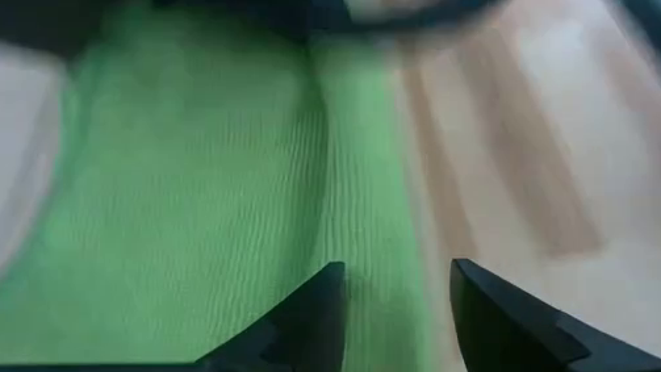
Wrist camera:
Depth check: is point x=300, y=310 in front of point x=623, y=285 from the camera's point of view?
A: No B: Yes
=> B
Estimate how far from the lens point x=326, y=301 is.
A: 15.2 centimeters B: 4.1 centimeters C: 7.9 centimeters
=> C
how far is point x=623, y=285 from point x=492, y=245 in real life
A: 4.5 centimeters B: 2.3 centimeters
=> A
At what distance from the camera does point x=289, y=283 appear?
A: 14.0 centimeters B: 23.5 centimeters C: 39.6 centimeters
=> A
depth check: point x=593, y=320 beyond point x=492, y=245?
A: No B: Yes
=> A
